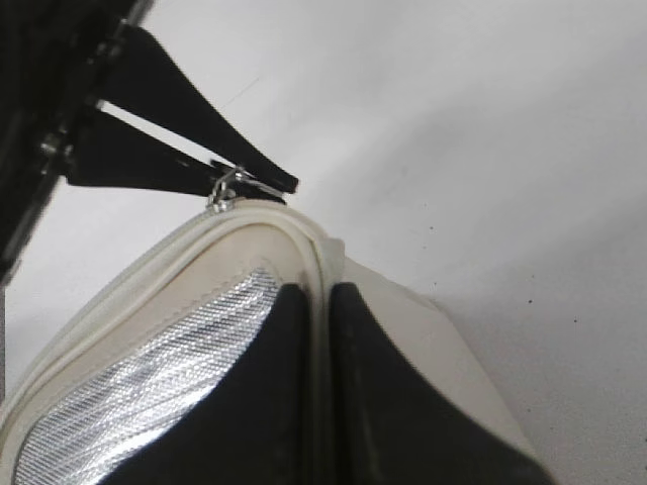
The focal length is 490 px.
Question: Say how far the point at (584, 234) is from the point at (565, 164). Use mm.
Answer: About 35mm, straight-line.

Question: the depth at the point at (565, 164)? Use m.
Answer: 0.231m or so.

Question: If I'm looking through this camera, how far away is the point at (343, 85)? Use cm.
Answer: The depth is 30.9cm.

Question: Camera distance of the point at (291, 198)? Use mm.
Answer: Estimated at 302mm.

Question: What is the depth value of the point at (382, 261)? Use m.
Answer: I'd say 0.260m.

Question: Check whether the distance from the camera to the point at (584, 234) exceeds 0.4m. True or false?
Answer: False

